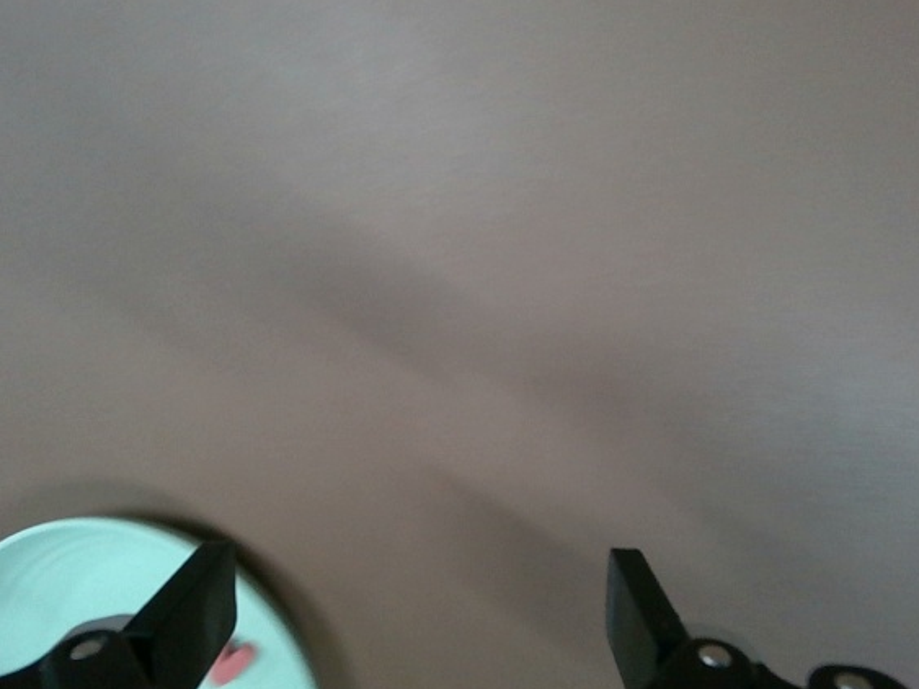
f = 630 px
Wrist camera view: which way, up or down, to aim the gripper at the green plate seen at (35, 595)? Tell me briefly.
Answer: Looks like down.
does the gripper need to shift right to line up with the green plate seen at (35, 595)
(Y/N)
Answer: N
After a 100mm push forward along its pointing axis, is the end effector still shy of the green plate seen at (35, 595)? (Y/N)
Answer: Y
